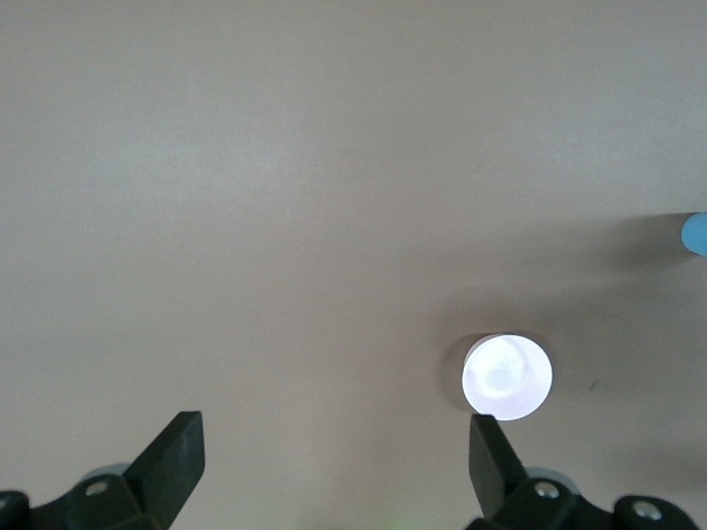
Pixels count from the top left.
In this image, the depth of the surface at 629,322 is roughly 61.2 cm.
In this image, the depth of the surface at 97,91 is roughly 58.8 cm.
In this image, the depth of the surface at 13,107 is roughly 59.4 cm.
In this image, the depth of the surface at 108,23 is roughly 57.6 cm.
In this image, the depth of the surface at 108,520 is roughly 9.4 cm.
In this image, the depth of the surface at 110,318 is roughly 63.1 cm.
